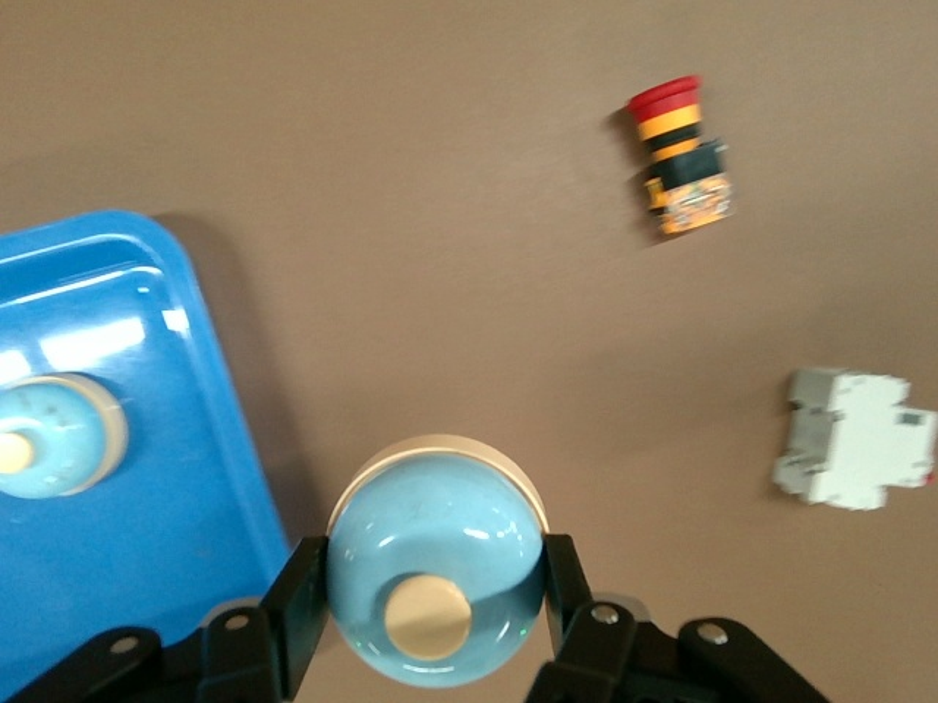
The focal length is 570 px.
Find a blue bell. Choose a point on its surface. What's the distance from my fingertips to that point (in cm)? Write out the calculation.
Where the fingertips would meet: at (434, 560), depth ≈ 16.4 cm
Blue bell: at (436, 579), depth ≈ 12.6 cm
Ahead = object depth - fingertip depth = 12.6 - 16.4 = -3.8 cm
Right of the fingertips ≈ 0.3 cm
Down from the fingertips ≈ -0.9 cm
Distance = sqrt(ahead^2 + right^2 + down^2) = sqrt((-3.8)^2 + 0.3^2 + (-0.9)^2) = 3.9 cm
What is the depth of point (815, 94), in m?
0.331
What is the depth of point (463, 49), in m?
0.309
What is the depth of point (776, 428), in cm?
35.0
